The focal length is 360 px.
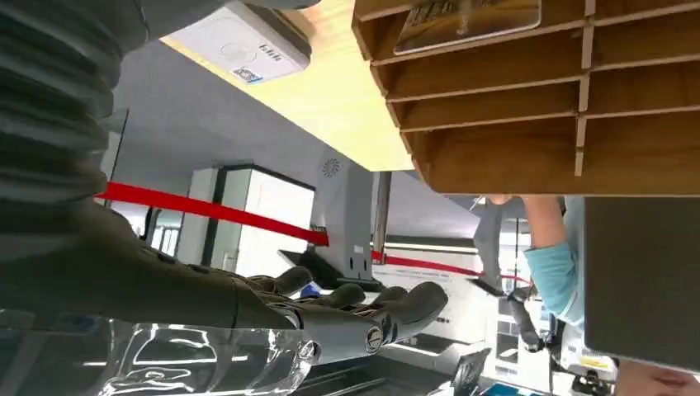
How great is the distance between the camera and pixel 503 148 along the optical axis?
9.66 inches

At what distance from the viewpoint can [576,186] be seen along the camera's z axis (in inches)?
8.61

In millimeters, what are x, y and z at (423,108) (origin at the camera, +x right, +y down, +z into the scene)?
(46, -59, 226)

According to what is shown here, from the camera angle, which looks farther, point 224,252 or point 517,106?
point 224,252

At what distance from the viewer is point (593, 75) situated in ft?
0.600

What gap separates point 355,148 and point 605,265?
412 mm

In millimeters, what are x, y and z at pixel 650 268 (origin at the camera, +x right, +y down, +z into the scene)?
(212, 48, 250)

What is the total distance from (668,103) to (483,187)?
0.346ft

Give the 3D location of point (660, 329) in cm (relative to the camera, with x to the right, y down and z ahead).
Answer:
(20.1, 8.4, 22.9)

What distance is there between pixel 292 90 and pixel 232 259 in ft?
10.610

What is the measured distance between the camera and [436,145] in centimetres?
27.0

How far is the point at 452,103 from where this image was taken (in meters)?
0.217

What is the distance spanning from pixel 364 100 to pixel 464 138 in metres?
0.200

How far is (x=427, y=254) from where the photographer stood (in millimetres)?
7699

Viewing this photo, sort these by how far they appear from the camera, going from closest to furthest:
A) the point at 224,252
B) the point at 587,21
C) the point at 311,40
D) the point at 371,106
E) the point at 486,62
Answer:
the point at 587,21 < the point at 486,62 < the point at 311,40 < the point at 371,106 < the point at 224,252

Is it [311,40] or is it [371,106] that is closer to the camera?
[311,40]

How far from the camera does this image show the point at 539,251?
0.798 meters

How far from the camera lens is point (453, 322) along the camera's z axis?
23.129 feet

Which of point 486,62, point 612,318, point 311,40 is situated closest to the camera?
point 486,62

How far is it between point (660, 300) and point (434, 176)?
0.172 m

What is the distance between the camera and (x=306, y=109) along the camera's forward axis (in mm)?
473

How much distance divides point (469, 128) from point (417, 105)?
5.5 cm
